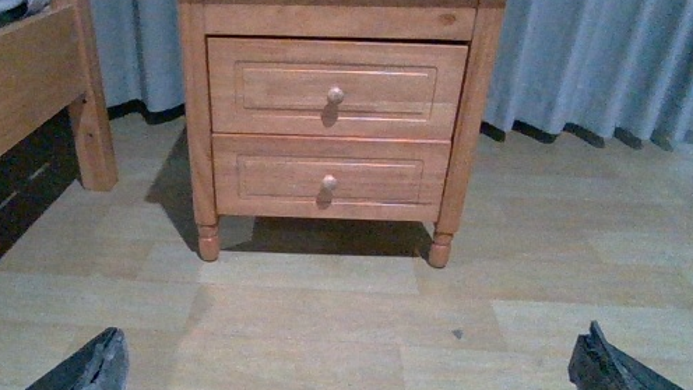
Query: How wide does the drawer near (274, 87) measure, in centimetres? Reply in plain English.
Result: The width of the drawer near (274, 87) is 13.2 centimetres.
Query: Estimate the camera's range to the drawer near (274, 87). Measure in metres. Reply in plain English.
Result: Relative to the camera, the drawer near (274, 87) sits at a depth of 0.801 metres.
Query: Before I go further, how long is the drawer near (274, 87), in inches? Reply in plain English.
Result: End to end, the drawer near (274, 87) spans about 14.1 inches.
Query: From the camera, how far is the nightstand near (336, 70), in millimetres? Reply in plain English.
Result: The nightstand near (336, 70) has a depth from the camera of 788 millimetres.
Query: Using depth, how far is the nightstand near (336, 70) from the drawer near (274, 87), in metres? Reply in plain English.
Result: Measured in 3D, the distance from the nightstand near (336, 70) to the drawer near (274, 87) is 0.091 metres.
